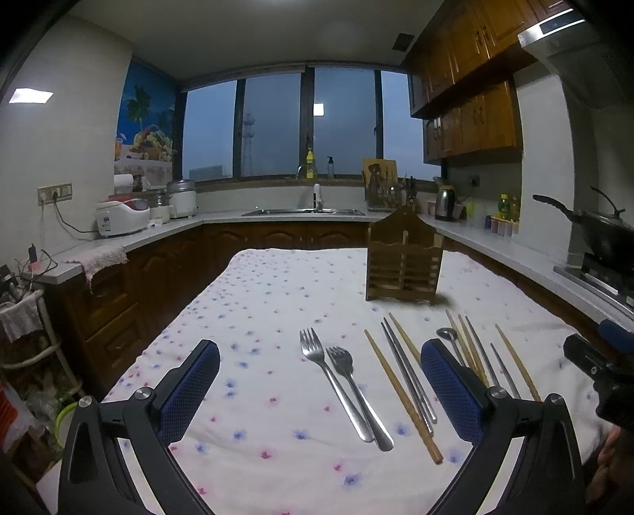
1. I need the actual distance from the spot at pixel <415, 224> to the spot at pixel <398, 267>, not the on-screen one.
approx. 10.6 cm
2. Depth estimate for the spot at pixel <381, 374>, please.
approx. 27.3 cm
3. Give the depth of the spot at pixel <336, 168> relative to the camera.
approx. 206.5 cm
